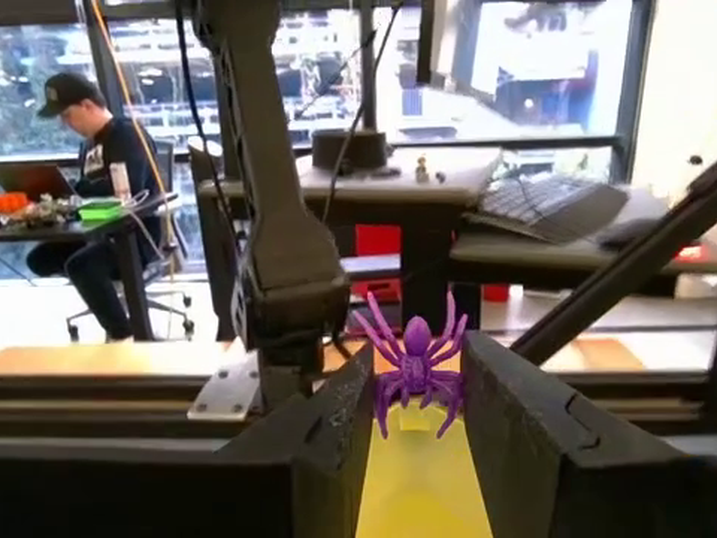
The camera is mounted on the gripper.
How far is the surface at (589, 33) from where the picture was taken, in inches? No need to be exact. 110
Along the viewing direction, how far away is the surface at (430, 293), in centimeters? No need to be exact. 75
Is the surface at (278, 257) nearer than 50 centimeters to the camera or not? yes
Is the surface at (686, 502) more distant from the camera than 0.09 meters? no
